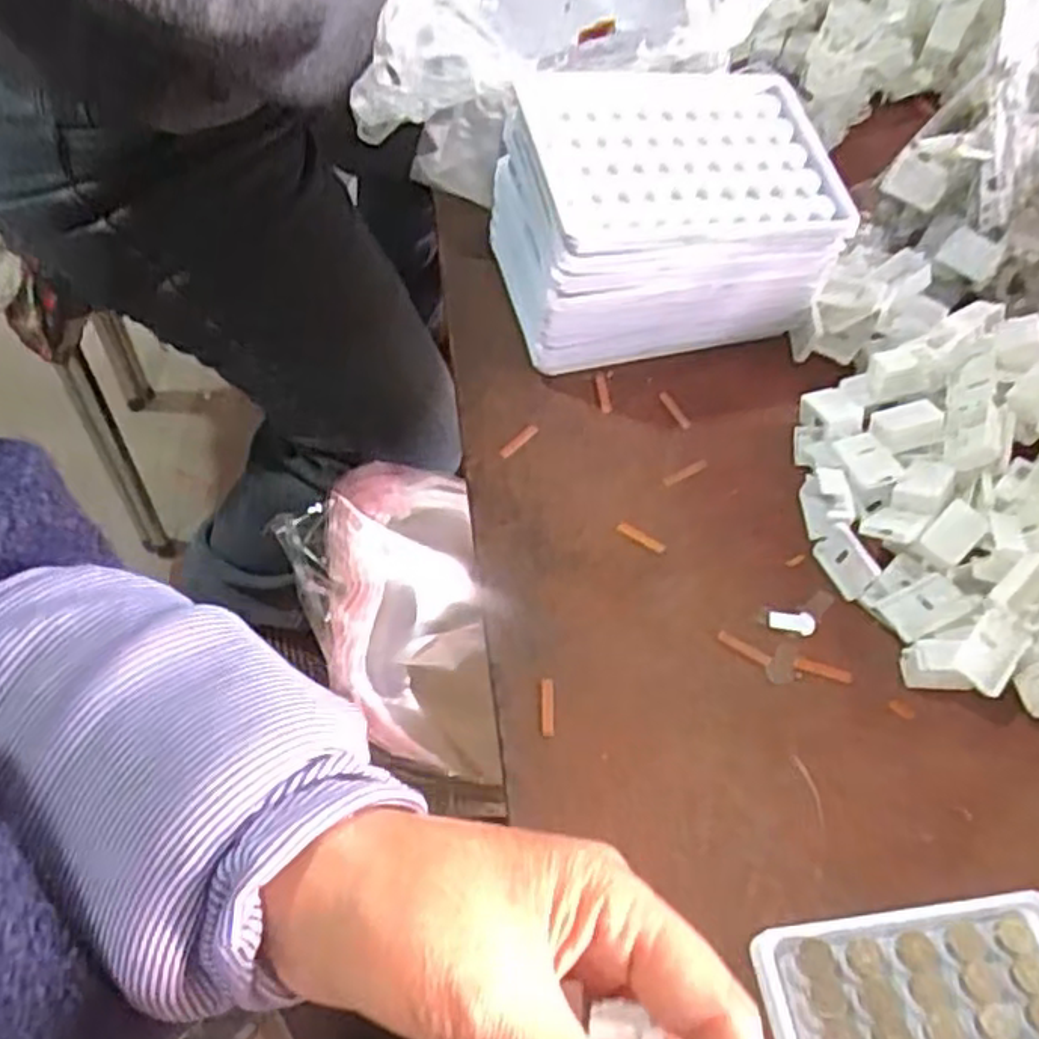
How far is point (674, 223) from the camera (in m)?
0.364
